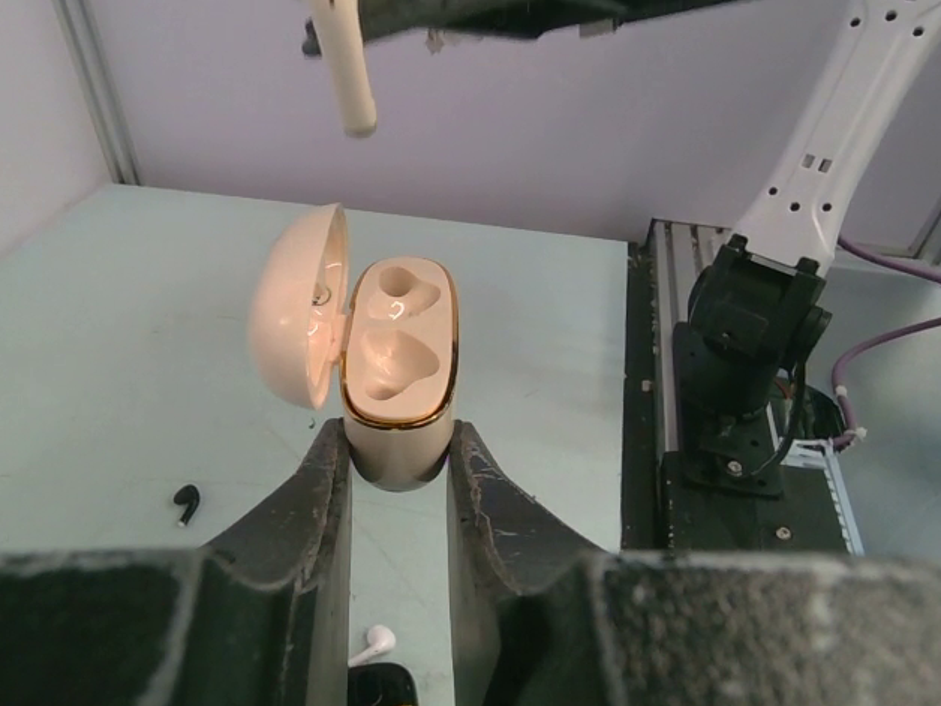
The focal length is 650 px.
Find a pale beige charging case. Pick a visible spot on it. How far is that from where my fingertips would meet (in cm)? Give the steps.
Where the fingertips would meet: pixel (407, 432), depth ≈ 14.9 cm
Pale beige charging case: pixel (388, 339), depth ≈ 12.8 cm
Forward = object depth - fingertip depth = 12.8 - 14.9 = -2.1 cm
Right of the fingertips ≈ -0.3 cm
Down from the fingertips ≈ -2.1 cm
Total distance = √(forward² + right² + down²) = √((-2.1)² + (-0.3)² + (-2.1)²) = 3.0 cm
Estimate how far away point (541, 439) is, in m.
0.525
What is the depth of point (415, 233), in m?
0.780
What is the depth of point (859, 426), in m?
0.512
